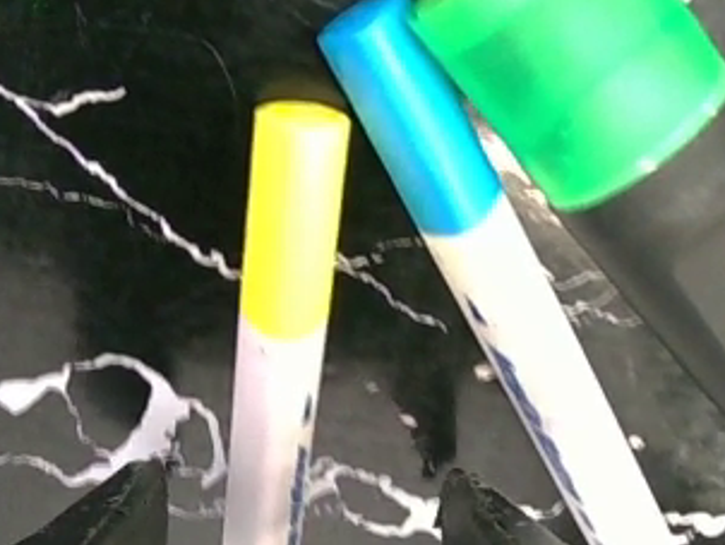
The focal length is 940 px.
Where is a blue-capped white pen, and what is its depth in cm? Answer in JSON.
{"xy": [495, 303], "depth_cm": 13.2}
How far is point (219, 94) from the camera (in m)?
0.124
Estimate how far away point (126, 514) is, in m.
0.121
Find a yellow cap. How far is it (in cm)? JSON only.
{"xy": [294, 219], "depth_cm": 12.2}
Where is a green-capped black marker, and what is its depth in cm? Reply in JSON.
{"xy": [675, 171], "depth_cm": 11.5}
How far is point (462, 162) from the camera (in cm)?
12.0
